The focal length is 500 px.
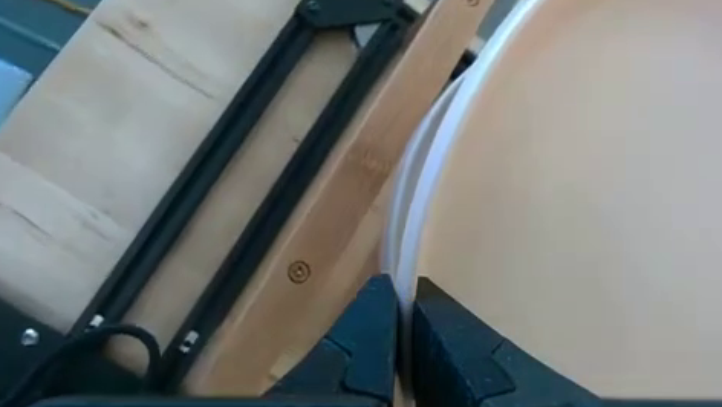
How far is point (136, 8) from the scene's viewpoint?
0.36 meters

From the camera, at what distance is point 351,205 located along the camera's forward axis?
0.657 ft

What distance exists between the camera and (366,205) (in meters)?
0.20

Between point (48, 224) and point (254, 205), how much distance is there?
0.14m

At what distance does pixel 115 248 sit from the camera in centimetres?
33.3

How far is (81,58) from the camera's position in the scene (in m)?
0.34

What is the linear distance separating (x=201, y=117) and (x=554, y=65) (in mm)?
289

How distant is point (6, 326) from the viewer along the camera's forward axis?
0.29m

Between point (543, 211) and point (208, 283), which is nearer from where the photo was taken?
point (543, 211)

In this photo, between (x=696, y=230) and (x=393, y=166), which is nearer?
(x=696, y=230)

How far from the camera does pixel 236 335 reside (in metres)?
0.18

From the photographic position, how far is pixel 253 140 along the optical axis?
0.36 m

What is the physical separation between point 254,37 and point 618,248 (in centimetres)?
31.0

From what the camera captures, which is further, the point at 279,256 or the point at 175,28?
the point at 175,28

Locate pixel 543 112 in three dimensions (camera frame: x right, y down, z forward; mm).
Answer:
(45, -22, 122)

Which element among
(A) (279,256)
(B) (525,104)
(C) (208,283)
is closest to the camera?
(B) (525,104)

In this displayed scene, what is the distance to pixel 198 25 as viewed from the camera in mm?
364

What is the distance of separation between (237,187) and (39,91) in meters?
0.15

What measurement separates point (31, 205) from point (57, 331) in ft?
0.29

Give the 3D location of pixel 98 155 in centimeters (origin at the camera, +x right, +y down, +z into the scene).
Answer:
(-18.1, -3.3, 33.9)

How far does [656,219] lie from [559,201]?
3.5cm

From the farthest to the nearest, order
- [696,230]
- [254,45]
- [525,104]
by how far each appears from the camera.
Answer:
[254,45], [696,230], [525,104]

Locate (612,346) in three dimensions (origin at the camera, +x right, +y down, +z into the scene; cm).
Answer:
(7.3, 4.2, 14.2)
